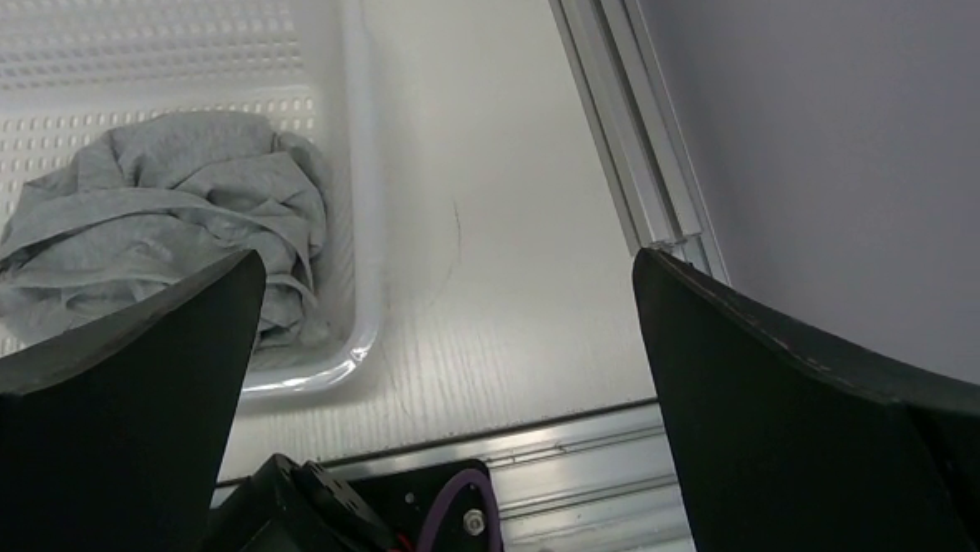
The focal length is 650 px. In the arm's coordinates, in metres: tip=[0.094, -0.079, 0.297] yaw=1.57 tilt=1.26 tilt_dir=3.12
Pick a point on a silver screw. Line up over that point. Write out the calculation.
Silver screw: pixel (472, 519)
Where the gripper would land: (429, 383)
Offset right in the image ≈ 0.027 m
Offset up in the image ≈ -0.079 m
Image right, in the arm's axes = (cos(yaw), sin(yaw)) = (cos(1.57), sin(1.57)) = (0.001, 1.000)
Image up, in the arm's axes = (-sin(yaw), cos(yaw)) = (-1.000, 0.001)
Move = offset right × image right + offset up × image up = 0.027 × (0.001, 1.000) + (-0.079) × (-1.000, 0.001) = (0.079, 0.027) m
New position = tip + move = (0.094, -0.079) + (0.079, 0.027) = (0.173, -0.052) m
Length of the move = √(0.079² + 0.027²) = 0.083 m
Lined up before the move (within 0.02 m)? 0.083 ≥ 0.02, so no
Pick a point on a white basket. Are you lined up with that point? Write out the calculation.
White basket: pixel (44, 59)
Where the gripper would land: (429, 383)
Offset right in the image ≈ -0.268 m
Offset up in the image ≈ 0.211 m
Image right, in the arm's axes = (cos(yaw), sin(yaw)) = (cos(1.57), sin(1.57)) = (0.001, 1.000)
Image up, in the arm's axes = (-sin(yaw), cos(yaw)) = (-1.000, 0.001)
Move = offset right × image right + offset up × image up = -0.268 × (0.001, 1.000) + 0.211 × (-1.000, 0.001) = (-0.211, -0.268) m
New position = tip + move = (0.094, -0.079) + (-0.211, -0.268) = (-0.117, -0.347) m
Length of the move = √((-0.211)² + (-0.268)²) = 0.341 m
Lined up (within 0.02 m)? 0.341 ≥ 0.02, so no
